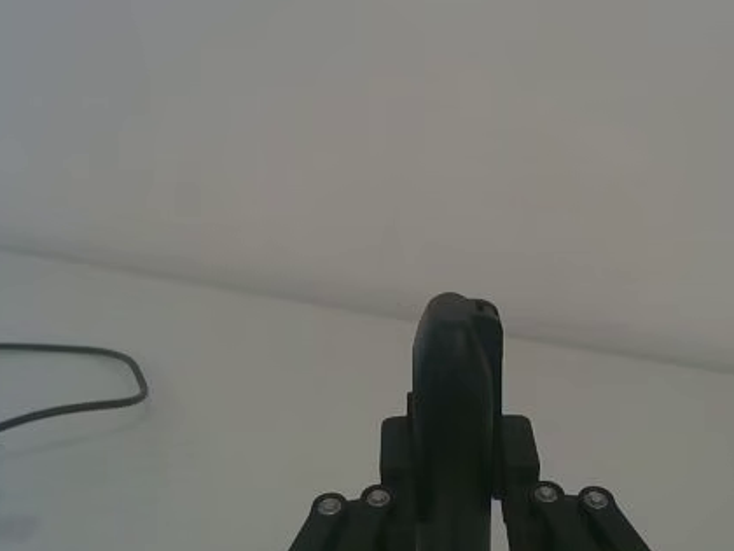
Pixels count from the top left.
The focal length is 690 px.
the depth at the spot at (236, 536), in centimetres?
roughly 33.5 centimetres

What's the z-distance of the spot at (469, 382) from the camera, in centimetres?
roughly 14.8 centimetres

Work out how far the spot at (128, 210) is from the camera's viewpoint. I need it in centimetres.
roughly 64.7 centimetres

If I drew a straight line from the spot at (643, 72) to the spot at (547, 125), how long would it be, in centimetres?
roughly 7.1 centimetres

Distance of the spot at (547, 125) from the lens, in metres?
roughly 0.473 metres

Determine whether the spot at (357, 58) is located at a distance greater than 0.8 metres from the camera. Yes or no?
no

